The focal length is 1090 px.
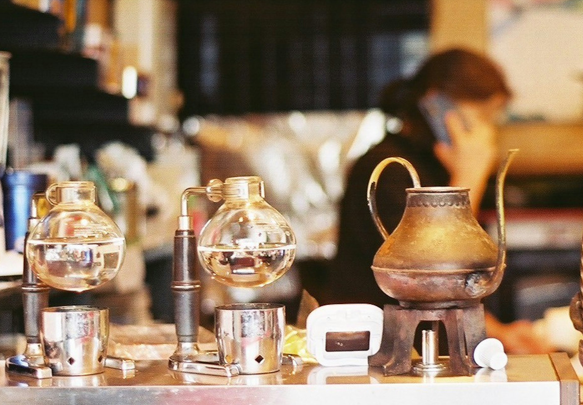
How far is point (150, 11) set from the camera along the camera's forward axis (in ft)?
16.1

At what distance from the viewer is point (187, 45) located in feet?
17.7

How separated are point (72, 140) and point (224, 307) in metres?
2.57

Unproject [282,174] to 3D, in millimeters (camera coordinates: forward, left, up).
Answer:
(5481, 43, 140)

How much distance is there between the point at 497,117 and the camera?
5.52m

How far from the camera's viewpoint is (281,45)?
211 inches

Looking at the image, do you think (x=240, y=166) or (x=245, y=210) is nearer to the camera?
(x=245, y=210)

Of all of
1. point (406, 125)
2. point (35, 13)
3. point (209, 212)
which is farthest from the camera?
point (209, 212)

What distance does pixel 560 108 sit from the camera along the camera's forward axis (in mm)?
5619

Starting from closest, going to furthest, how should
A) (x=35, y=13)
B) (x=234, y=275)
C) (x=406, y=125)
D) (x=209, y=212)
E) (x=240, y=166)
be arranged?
(x=234, y=275)
(x=35, y=13)
(x=406, y=125)
(x=209, y=212)
(x=240, y=166)

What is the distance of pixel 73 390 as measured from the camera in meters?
1.44

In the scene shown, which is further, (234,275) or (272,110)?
(272,110)

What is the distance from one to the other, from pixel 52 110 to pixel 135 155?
0.35 meters

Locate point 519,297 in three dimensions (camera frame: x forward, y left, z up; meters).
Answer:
(5.19, -1.09, -0.45)

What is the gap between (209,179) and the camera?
5.50 m

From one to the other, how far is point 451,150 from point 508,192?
2.30 m

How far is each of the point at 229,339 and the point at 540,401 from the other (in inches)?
16.5

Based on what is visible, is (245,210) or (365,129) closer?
(245,210)

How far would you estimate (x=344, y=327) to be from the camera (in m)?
1.52

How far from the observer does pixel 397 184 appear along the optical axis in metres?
3.24

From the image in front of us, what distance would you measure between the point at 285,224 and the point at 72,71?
1.83m

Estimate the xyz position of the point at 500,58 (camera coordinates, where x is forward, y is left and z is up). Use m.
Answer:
(5.67, -1.10, 0.76)

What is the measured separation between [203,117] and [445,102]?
247 centimetres
